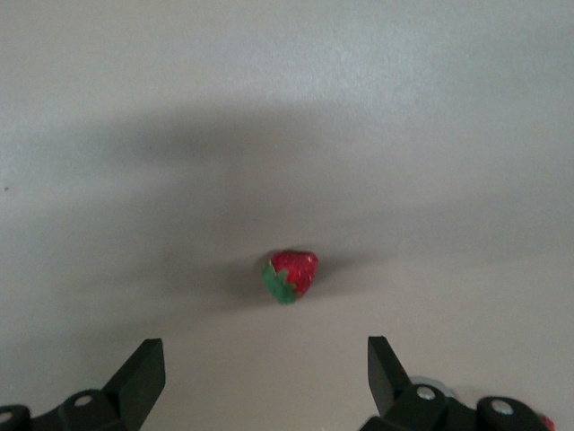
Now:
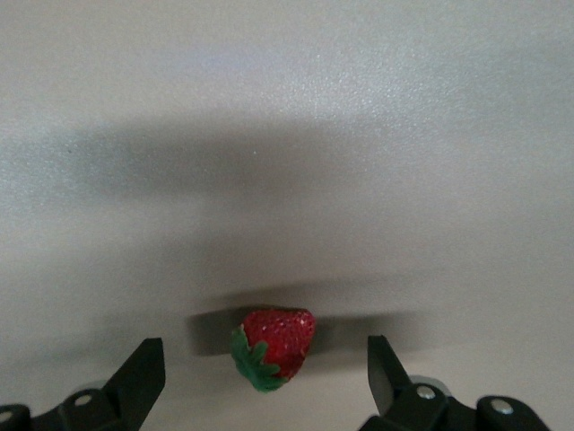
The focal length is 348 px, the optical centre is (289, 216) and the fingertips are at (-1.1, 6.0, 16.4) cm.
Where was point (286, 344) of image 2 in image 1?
[300, 272]
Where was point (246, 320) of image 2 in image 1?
[272, 257]
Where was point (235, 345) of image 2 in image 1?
[264, 273]
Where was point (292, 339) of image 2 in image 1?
[303, 269]
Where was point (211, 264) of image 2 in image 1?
[234, 214]
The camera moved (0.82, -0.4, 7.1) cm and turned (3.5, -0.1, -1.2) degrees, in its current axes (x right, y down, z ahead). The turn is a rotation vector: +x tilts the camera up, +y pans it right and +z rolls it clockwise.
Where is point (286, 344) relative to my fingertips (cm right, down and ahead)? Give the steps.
In image 1: (300, 272)
Lens distortion: small
Corrected for the turn = (300, 272) rotated by (-3.5, 0.1, 1.2) degrees = (299, 294)
Parallax in y = 294 - 344 = -50 px
Pixels from centre = 294 - 216 = 78 px
Depth = (focal length * move down - pixels from centre * move ahead) / parallax = (348 * (-0.4) - 78 * 7.1) / (-50) = (-139.2 - 553.8) / (-50) = -693 / (-50) = 13.9 cm
Right of the camera = (x - centre x) * depth / focal length = (286 - 289) * 13.9 / 348 = -0.1 cm
Down from the camera = (y - centre y) * depth / focal length = (344 - 216) * 13.9 / 348 = 5.1 cm
From the fingertips = (right, down, depth) - fingertips = (-0.1, 5.1, 13.9) - (-1.1, 6.0, 16.4) = (1.0, -0.9, -2.5) cm
Between the fingers? maybe
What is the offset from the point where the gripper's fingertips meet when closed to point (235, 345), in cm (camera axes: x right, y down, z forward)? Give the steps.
In image 1: (264, 273)
Lens distortion: small
Corrected for the turn = (264, 273) rotated by (-3.5, 0.1, 1.2) degrees = (263, 295)
Parallax in y = 295 - 345 = -50 px
Pixels from centre = 295 - 216 = 79 px
Depth = (focal length * move down - pixels from centre * move ahead) / parallax = (348 * (-0.4) - 79 * 7.1) / (-50) = (-139.2 - 560.9) / (-50) = -700.1 / (-50) = 14.0 cm
Right of the camera = (x - centre x) * depth / focal length = (235 - 289) * 14.0 / 348 = -2.2 cm
Down from the camera = (y - centre y) * depth / focal length = (345 - 216) * 14.0 / 348 = 5.2 cm
From the fingertips = (right, down, depth) - fingertips = (-2.2, 5.2, 14.0) - (-1.1, 6.0, 16.4) = (-1.1, -0.8, -2.4) cm
Between the fingers? maybe
